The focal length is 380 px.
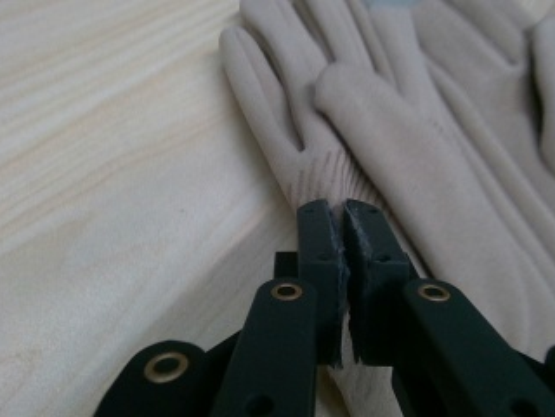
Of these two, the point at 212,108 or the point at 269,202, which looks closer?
the point at 269,202

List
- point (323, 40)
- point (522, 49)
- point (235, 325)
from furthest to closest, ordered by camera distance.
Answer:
point (522, 49) → point (323, 40) → point (235, 325)

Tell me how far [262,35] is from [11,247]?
0.377ft

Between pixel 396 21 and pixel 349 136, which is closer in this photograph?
pixel 349 136

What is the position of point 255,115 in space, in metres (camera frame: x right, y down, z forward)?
(-0.007, -0.032, 0.129)

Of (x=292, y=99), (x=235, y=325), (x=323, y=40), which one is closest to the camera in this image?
(x=235, y=325)

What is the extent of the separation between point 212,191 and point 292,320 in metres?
0.074

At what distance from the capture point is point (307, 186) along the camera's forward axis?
0.370 feet

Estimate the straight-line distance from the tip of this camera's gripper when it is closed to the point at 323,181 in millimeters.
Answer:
16

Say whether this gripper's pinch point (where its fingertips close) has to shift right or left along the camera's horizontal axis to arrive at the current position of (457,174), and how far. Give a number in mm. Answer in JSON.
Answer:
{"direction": "right", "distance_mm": 44}

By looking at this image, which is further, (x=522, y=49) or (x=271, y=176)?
(x=522, y=49)

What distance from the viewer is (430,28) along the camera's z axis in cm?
18.1

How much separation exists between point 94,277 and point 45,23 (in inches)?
4.14

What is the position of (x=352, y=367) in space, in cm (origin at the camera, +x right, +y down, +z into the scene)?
(1.7, 3.6, 8.4)

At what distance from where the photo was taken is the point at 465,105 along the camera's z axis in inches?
6.32

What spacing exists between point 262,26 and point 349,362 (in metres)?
0.132

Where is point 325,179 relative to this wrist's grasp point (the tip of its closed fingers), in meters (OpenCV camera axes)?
(-0.003, -0.016, 0.003)

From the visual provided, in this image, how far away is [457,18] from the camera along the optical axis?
187 mm

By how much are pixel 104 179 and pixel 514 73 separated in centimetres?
18.4

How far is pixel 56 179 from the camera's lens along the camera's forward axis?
12.4 centimetres

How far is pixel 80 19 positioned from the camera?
0.506 ft

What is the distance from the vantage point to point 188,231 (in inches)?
4.82

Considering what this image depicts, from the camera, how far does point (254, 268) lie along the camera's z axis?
12.0 cm

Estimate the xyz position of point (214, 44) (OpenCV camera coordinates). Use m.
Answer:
(-0.026, -0.069, 0.159)

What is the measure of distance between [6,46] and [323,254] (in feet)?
0.470

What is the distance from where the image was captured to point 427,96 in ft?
0.518

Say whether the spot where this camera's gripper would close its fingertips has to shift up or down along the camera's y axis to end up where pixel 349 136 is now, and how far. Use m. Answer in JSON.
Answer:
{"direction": "up", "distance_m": 0.031}
